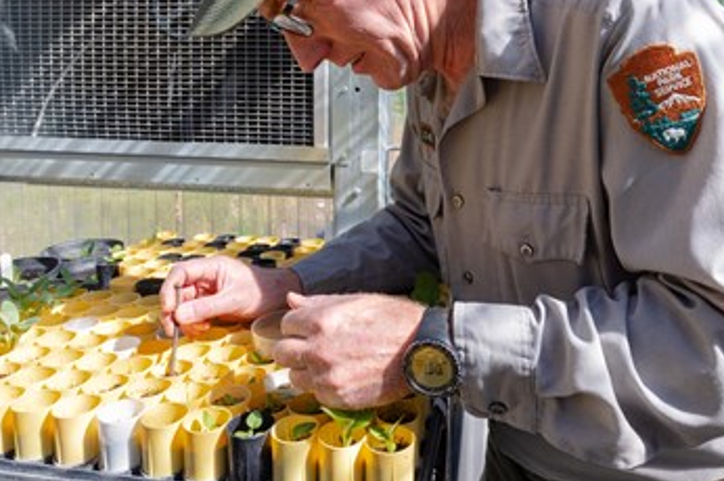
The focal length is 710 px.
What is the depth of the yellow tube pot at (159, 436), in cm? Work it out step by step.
Opposite edges: (164, 401), (156, 478)
Physical size: about 10.1 cm
Apparent size = sqrt((164 - 156)^2 + (478 - 401)^2) = 77 px
Depth = focal length * physical size / apparent size = 710 * 10.1 / 77 = 93.1 cm
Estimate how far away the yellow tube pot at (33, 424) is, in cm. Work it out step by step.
Opposite edges: (39, 388), (26, 460)
Physical size: about 9.9 cm
Apparent size = sqrt((39 - 26)^2 + (460 - 388)^2) = 73 px
Depth = focal length * physical size / apparent size = 710 * 9.9 / 73 = 96.3 cm
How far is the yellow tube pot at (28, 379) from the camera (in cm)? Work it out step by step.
Opposite edges: (10, 385), (52, 368)
Physical size: about 7.0 cm
Apparent size = sqrt((52 - 10)^2 + (385 - 368)^2) = 45 px
Depth = focal length * physical size / apparent size = 710 * 7.0 / 45 = 110.4 cm
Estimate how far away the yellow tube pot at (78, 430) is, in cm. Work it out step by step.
Opposite edges: (77, 394), (69, 467)
Physical size: about 9.8 cm
Apparent size = sqrt((77 - 69)^2 + (467 - 394)^2) = 73 px
Depth = focal length * physical size / apparent size = 710 * 9.8 / 73 = 95.3 cm
